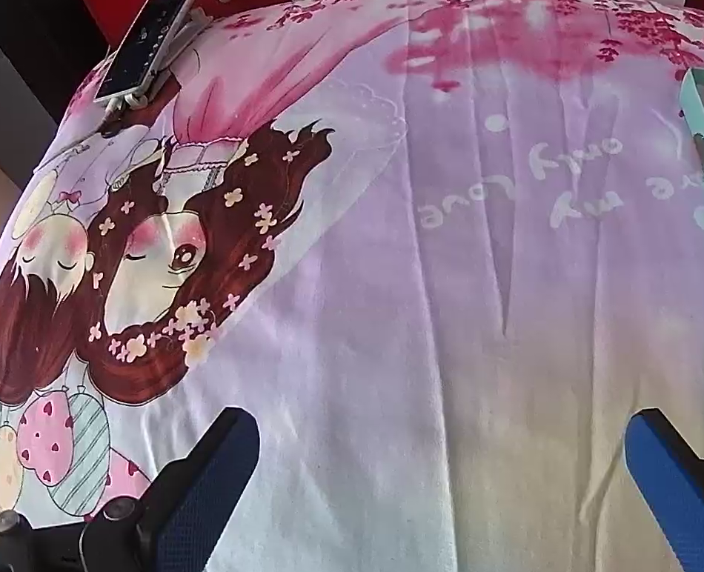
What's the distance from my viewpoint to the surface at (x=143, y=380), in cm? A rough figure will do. Maybe 23 centimetres.
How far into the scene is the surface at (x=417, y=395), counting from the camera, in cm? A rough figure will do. It's about 19 centimetres away.
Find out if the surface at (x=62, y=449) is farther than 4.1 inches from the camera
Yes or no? Yes
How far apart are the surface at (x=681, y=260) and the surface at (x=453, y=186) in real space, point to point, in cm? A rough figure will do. It's about 13 centimetres.
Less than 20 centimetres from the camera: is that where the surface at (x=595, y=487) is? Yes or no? Yes
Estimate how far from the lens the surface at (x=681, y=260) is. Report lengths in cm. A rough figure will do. The surface at (x=681, y=260) sits about 18 centimetres away.
